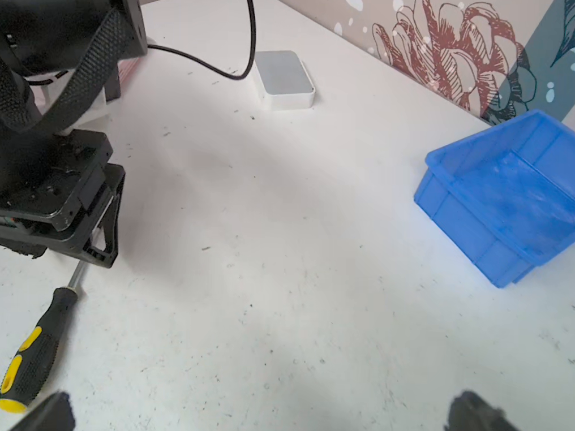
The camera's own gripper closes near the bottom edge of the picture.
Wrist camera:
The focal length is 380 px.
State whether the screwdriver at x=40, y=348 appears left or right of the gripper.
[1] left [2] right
[1] left
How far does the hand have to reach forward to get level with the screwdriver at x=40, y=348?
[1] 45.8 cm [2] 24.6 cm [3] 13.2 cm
[3] 13.2 cm
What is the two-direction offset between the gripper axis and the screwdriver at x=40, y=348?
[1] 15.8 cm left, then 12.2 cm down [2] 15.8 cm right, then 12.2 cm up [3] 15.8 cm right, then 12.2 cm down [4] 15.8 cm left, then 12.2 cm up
[1] 15.8 cm left, then 12.2 cm down
